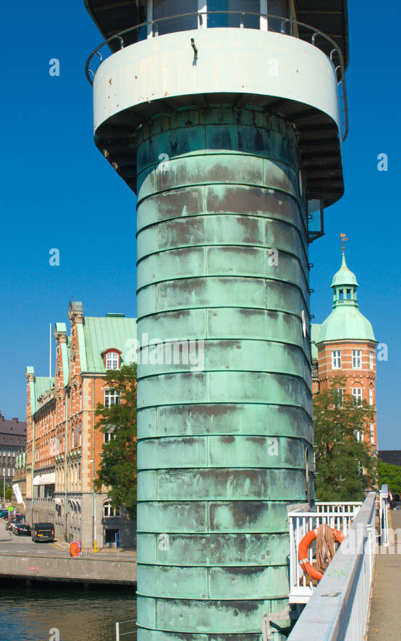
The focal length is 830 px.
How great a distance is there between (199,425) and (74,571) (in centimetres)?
4258

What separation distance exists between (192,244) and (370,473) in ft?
146

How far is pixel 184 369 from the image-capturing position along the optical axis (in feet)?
40.6

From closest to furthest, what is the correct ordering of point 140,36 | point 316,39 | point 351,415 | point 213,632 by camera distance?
1. point 213,632
2. point 140,36
3. point 316,39
4. point 351,415

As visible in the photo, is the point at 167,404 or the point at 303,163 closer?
the point at 167,404

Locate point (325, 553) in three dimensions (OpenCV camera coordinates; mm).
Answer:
(1788, 3312, 11720)

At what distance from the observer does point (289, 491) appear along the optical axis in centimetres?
1274

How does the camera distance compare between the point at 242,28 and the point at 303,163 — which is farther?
the point at 303,163

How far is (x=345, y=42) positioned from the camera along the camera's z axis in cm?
1671

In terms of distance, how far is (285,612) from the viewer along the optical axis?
11.9m

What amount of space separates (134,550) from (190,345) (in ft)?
178

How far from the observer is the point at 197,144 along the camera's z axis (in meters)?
12.8

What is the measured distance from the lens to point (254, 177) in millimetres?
12893

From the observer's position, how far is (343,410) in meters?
51.2

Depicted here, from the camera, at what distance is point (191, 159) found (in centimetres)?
1283

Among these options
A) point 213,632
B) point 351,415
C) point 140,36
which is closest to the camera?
point 213,632

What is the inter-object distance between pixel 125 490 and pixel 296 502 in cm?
4152

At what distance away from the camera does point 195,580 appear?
39.2 feet

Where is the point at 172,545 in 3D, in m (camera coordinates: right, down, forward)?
(-0.41, 3.36, 12.19)

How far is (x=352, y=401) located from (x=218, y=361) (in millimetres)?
42103

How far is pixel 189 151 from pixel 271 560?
6.26m

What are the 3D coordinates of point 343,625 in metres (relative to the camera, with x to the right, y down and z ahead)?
(1.02, 2.15, 5.78)
